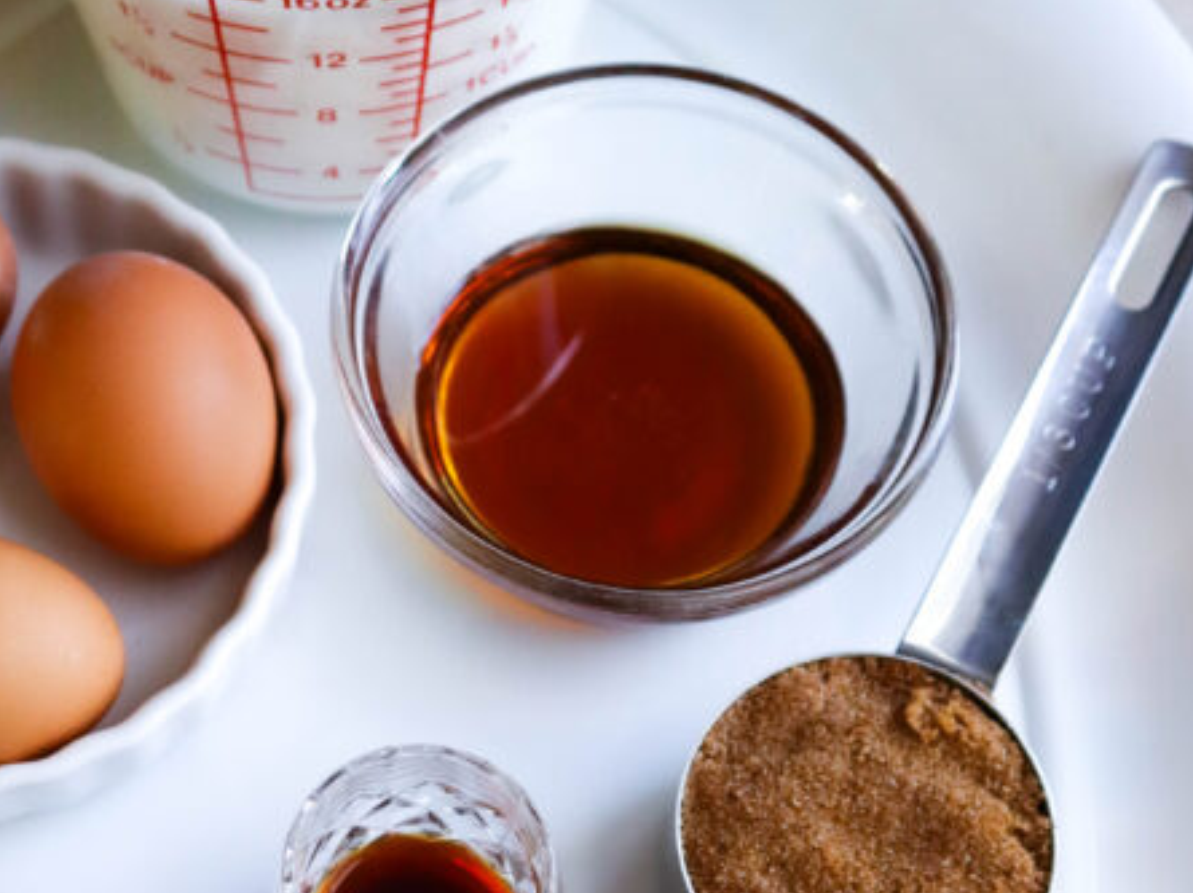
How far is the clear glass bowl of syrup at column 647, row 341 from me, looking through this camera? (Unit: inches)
23.7 inches

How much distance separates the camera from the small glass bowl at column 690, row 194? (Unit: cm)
61.0 centimetres

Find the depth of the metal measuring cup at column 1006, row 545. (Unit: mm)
576 millimetres

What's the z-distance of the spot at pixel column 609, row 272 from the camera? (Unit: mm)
609 millimetres

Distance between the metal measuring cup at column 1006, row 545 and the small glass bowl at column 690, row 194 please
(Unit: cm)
8.6 centimetres

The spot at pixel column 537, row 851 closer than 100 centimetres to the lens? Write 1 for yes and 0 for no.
1

